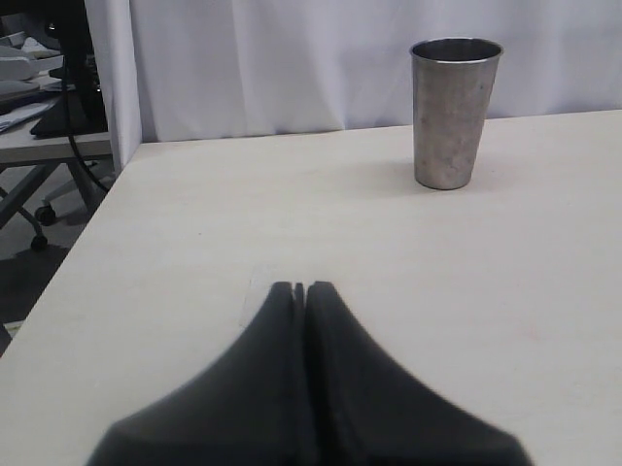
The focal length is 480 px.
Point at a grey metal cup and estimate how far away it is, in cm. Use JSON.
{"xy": [454, 70], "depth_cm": 44.2}
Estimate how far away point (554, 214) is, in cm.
47.6
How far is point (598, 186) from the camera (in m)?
0.51
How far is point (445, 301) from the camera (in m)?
0.38
